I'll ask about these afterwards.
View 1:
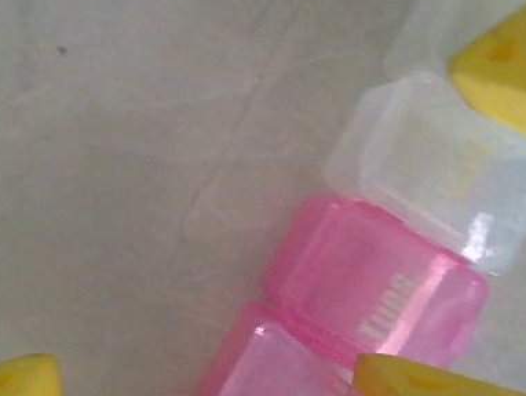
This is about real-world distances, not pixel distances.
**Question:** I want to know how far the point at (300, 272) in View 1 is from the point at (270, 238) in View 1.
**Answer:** around 1.3 centimeters

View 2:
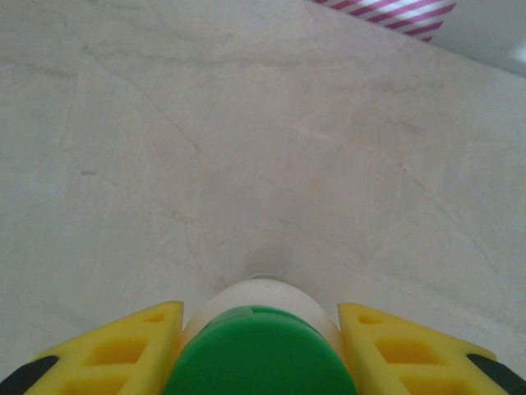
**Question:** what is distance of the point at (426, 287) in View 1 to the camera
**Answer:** around 11.4 centimeters

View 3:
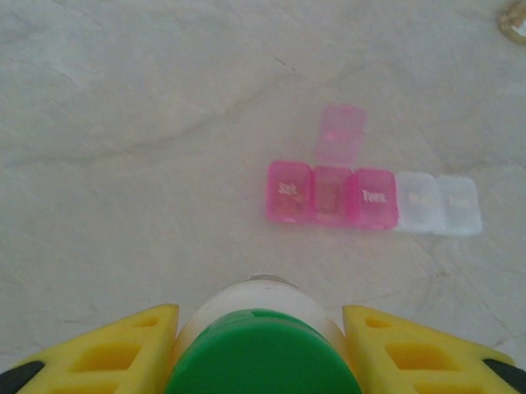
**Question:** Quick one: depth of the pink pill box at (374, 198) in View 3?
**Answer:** around 22.4 centimeters

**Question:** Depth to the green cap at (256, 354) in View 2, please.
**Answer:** around 6.0 centimeters

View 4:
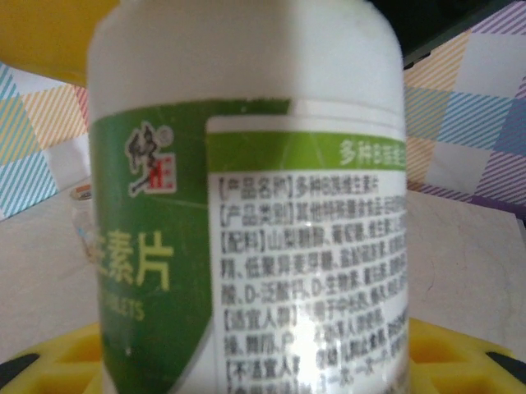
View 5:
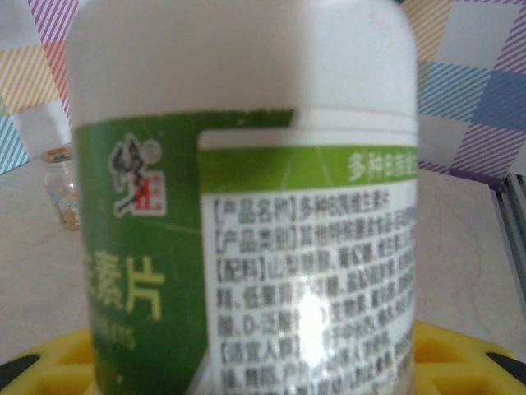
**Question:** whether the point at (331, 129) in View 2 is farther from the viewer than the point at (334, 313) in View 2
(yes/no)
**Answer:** yes

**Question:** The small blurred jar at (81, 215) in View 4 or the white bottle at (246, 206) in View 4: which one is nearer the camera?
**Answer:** the white bottle

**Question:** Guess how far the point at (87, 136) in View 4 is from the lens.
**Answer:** around 58.5 centimeters

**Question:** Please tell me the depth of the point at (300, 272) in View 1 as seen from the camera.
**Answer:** around 11.9 centimeters

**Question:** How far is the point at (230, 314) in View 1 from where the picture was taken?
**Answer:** around 12.7 centimeters

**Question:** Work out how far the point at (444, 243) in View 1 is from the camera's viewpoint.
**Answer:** around 11.5 centimeters

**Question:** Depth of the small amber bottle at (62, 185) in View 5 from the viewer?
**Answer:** around 36.4 centimeters

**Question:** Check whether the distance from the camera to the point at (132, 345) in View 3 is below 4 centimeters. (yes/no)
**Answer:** no

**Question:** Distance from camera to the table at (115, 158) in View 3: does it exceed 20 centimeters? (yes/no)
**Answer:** yes

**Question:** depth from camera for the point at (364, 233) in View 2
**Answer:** around 17.3 centimeters

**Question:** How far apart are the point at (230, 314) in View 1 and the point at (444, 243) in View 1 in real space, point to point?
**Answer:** around 4.9 centimeters

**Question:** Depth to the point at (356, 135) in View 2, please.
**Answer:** around 18.4 centimeters

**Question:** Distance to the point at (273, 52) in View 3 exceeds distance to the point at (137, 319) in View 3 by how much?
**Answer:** around 20.0 centimeters

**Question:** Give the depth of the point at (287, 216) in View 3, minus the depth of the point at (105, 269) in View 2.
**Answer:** 4.4 centimeters

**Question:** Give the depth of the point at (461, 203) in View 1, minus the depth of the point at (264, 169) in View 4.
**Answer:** 6.6 centimeters

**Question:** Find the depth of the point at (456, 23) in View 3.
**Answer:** around 31.3 centimeters

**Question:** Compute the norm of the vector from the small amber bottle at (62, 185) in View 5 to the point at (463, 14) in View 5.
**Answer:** around 60.9 centimeters

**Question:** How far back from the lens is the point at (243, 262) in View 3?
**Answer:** around 22.6 centimeters

